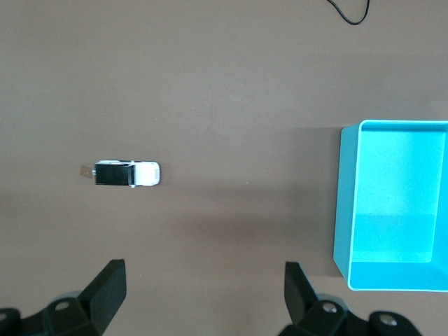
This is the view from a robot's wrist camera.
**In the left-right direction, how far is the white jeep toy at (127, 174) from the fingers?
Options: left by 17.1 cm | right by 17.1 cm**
left by 17.1 cm

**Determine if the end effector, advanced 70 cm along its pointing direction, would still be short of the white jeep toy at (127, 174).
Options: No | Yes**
No

